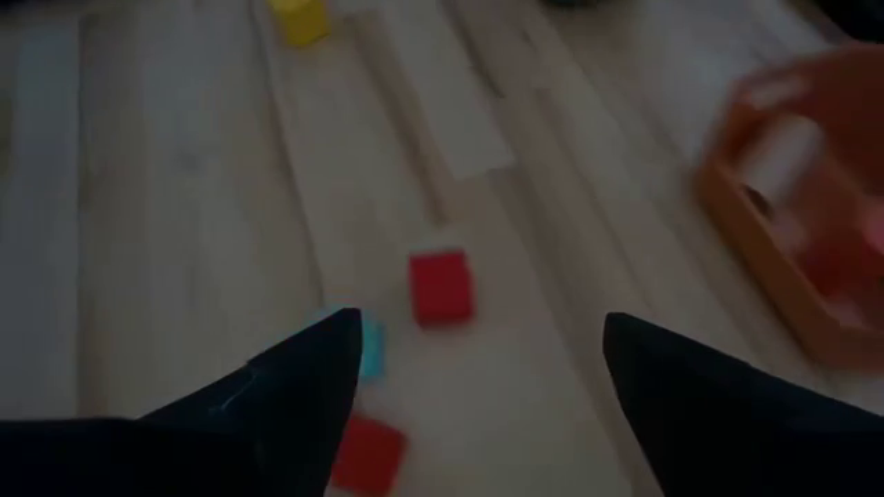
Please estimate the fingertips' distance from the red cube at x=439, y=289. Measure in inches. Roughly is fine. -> 4
